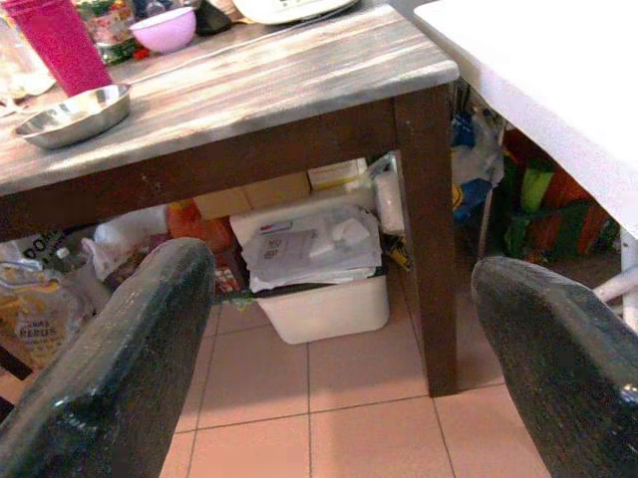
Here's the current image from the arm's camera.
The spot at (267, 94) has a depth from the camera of 461 mm.
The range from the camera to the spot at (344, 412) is 897 mm.
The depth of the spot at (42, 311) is 1065 mm.
